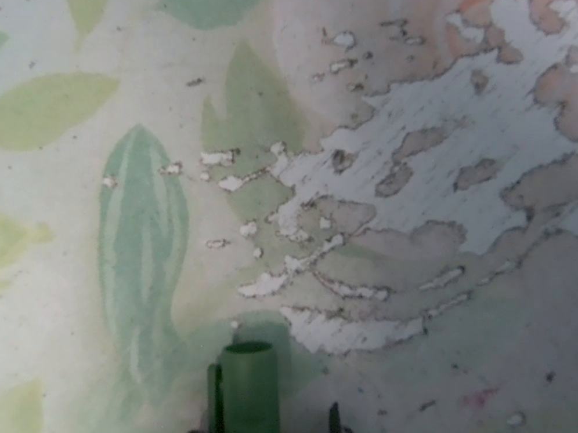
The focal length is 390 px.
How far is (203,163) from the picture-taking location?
101 mm

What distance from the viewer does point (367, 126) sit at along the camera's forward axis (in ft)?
0.343

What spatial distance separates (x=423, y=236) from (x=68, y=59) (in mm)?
102

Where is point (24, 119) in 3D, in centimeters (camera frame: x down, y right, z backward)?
(-2.3, -6.9, -9.8)

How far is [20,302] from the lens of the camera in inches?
3.73

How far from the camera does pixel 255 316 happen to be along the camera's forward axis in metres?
0.099

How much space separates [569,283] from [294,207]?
0.073 metres

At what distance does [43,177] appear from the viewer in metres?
0.098

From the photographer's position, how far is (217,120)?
102 millimetres

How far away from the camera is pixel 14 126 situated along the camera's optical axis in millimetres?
98

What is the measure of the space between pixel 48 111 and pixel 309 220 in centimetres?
7.3

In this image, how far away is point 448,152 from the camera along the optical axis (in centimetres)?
10.6

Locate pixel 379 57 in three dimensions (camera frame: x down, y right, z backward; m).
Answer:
(-0.039, 0.024, -0.106)

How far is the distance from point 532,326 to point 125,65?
0.123 metres

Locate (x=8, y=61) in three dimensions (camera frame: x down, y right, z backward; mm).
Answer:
(-38, -74, -99)

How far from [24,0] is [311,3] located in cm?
7.6

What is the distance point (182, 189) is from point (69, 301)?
0.127ft

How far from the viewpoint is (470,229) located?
0.105m
